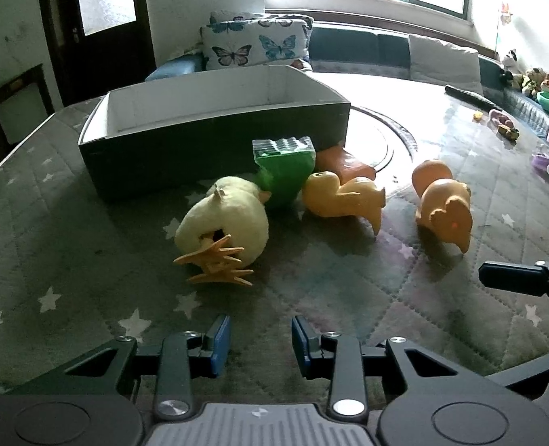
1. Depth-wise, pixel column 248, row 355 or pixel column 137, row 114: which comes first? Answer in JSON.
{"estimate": "pixel column 248, row 355"}
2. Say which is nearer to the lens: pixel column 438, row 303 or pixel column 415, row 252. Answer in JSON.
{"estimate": "pixel column 438, row 303"}
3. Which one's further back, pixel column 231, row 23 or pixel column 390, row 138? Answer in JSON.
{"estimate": "pixel column 231, row 23"}
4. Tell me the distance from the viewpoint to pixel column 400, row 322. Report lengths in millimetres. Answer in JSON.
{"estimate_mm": 180}
